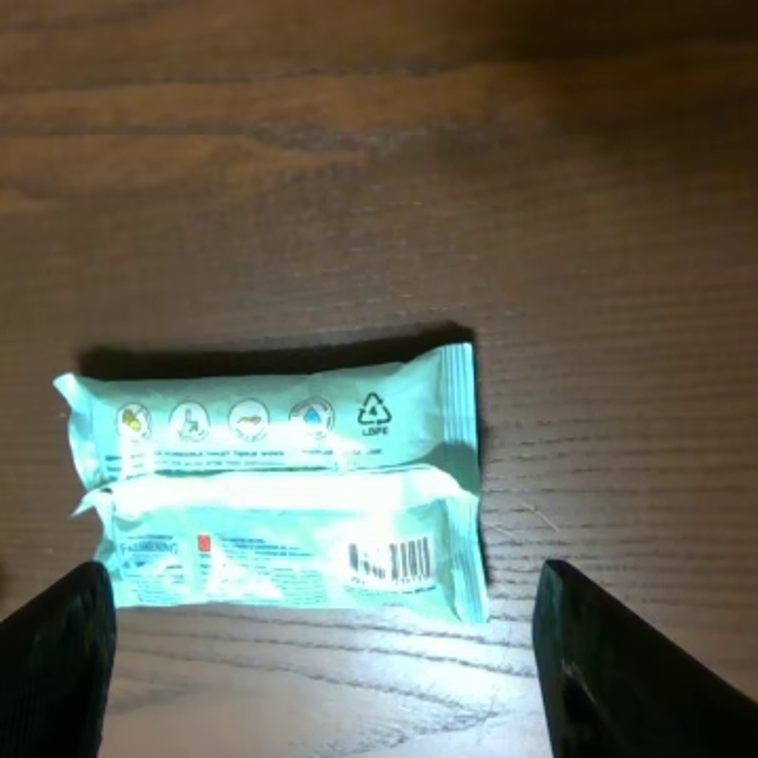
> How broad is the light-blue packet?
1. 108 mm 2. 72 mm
2
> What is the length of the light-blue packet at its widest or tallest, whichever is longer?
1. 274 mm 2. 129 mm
2
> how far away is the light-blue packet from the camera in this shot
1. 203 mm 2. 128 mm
1
